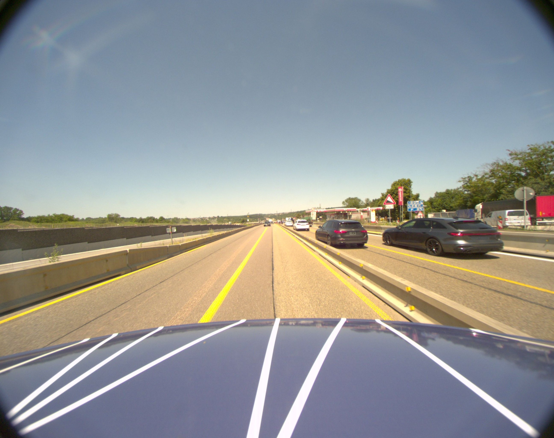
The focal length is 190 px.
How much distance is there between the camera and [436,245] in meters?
7.18

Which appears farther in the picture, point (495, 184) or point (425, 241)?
point (495, 184)

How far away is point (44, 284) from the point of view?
14.6 ft

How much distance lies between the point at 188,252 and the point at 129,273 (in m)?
4.84

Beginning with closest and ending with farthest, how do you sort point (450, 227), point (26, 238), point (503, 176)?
point (450, 227), point (26, 238), point (503, 176)

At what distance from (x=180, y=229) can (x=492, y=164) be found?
95.1 m

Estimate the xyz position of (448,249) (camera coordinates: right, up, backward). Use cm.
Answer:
(594, -98, -678)

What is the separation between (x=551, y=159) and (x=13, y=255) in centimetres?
9323

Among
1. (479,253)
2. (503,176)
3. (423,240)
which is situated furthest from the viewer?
(503,176)

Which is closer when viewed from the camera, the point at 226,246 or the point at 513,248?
the point at 513,248

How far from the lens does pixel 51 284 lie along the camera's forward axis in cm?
460

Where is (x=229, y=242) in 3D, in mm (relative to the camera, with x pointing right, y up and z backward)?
(-3946, -1711, -15745)

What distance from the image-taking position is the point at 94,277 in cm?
557

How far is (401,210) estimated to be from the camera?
4724cm

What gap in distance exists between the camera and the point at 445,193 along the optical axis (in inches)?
2713

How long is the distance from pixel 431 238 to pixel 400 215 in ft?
151

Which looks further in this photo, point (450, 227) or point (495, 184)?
point (495, 184)

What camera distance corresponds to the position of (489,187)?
127 ft

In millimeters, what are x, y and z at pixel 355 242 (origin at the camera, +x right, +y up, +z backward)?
(3417, -936, -8580)

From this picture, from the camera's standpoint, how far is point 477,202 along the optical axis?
45.0 m

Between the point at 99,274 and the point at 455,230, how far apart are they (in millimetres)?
11311

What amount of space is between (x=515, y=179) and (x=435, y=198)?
35.2 metres

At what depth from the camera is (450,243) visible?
6.48 m
